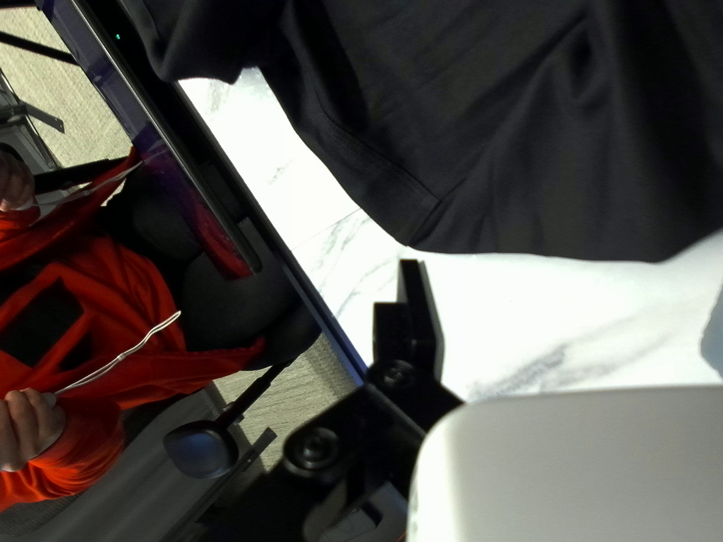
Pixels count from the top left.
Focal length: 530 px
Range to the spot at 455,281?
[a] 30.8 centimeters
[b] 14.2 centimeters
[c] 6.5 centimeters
a
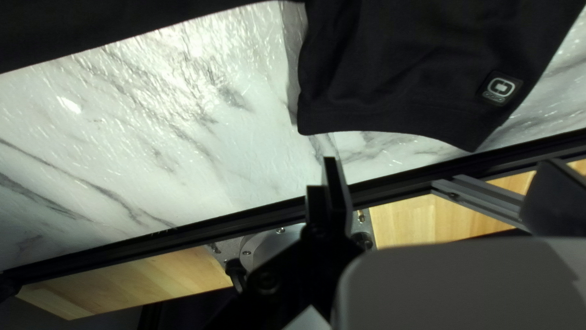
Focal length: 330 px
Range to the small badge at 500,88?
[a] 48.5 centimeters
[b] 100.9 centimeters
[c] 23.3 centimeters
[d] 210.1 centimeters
c
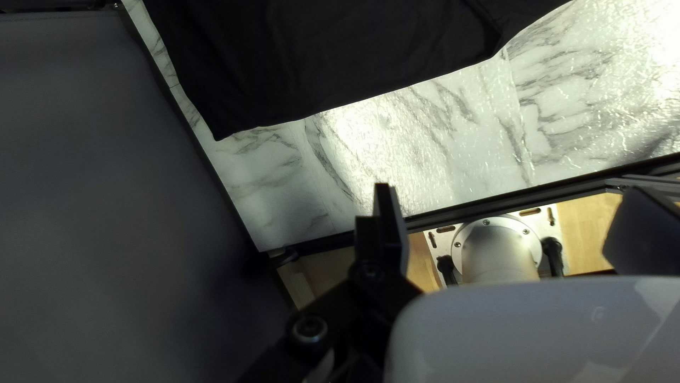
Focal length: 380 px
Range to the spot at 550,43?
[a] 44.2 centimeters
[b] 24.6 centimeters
a
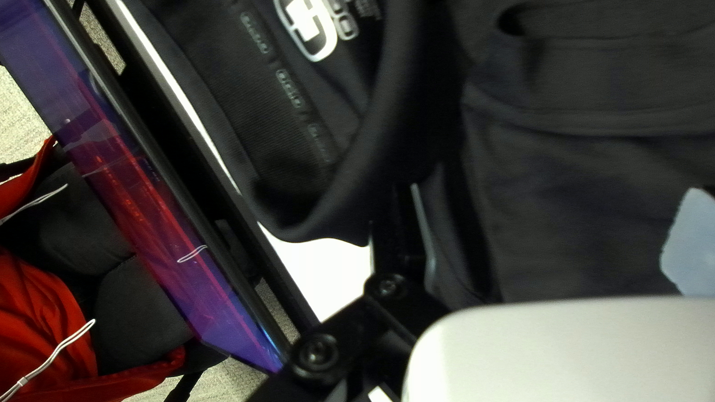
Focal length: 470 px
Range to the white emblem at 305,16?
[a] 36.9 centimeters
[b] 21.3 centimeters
b
